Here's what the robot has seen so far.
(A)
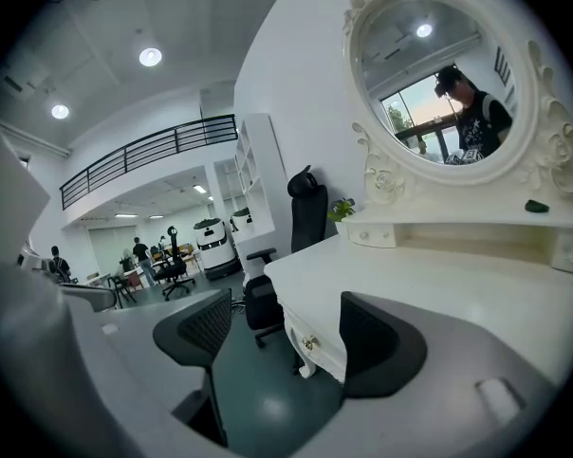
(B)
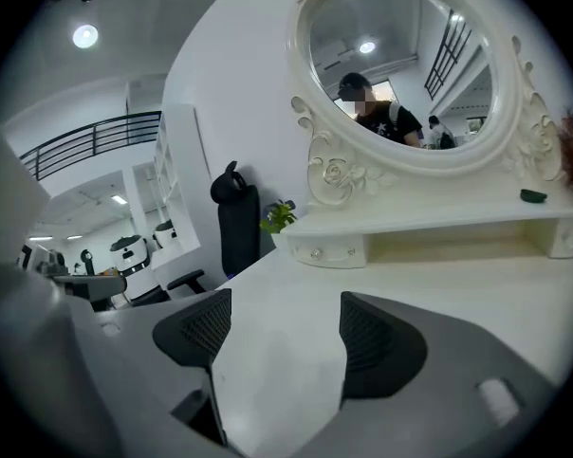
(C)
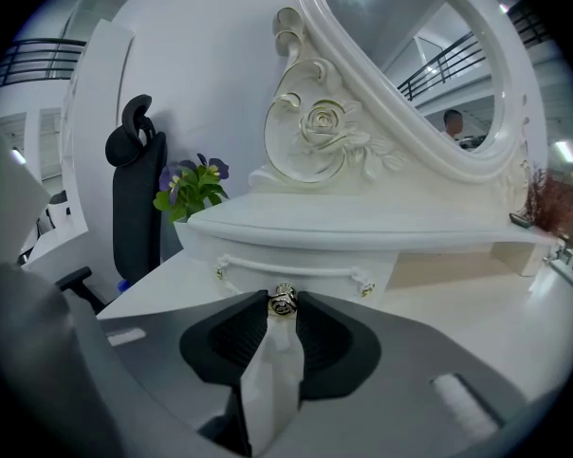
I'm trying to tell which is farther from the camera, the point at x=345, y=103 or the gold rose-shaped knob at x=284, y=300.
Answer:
the point at x=345, y=103
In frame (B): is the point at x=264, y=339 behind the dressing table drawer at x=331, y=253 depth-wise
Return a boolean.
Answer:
false
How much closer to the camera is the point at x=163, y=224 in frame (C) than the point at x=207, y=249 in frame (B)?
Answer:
64.6 cm
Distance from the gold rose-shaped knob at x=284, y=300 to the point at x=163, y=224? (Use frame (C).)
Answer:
36.8 cm
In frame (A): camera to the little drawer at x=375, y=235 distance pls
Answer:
38.1 cm
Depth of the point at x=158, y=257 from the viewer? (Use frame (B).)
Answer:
98.5 cm
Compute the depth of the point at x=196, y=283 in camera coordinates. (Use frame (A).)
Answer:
233.0 cm
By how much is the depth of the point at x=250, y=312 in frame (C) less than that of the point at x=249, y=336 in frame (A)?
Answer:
93.4 cm
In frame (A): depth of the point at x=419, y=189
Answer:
31.6 cm
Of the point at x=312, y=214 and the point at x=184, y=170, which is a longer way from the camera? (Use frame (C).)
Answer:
the point at x=184, y=170
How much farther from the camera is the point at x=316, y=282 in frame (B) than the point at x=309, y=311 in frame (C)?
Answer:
17.5 cm
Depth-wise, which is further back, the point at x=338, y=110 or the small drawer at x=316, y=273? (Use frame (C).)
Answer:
the point at x=338, y=110
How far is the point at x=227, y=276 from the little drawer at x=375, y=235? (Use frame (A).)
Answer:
249.5 cm
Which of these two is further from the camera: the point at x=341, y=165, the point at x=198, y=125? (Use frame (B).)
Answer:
the point at x=198, y=125
